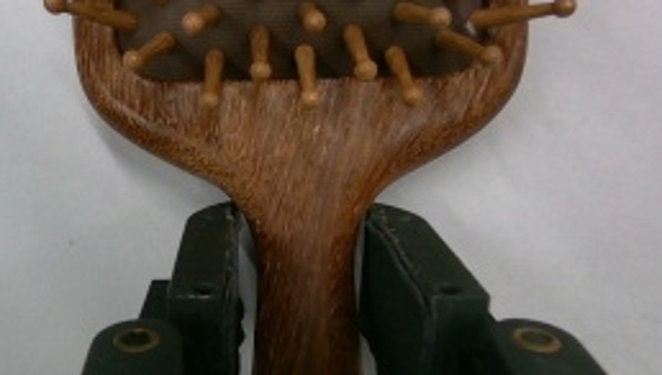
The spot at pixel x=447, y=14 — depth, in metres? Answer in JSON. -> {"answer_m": 0.086}
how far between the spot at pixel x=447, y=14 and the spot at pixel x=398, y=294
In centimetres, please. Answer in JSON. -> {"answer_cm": 4.1}
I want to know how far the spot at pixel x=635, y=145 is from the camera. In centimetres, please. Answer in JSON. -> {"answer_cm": 12.4}
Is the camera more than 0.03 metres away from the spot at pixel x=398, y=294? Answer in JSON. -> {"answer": true}
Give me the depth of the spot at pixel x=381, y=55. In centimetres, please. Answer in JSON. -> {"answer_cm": 9.1}
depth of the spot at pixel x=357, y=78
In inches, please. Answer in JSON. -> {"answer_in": 3.6}
